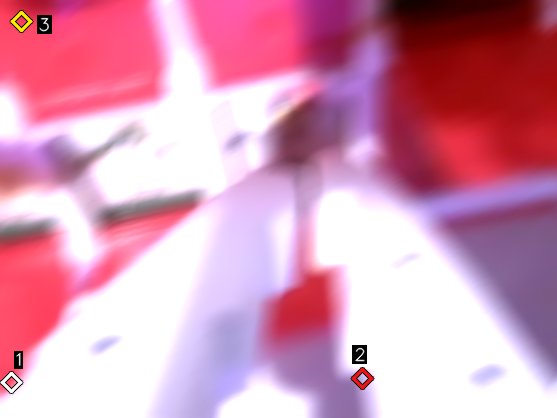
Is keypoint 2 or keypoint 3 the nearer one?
Keypoint 3.

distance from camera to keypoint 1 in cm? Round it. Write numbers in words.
Eleven centimetres.

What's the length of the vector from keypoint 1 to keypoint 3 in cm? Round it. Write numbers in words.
Six centimetres.

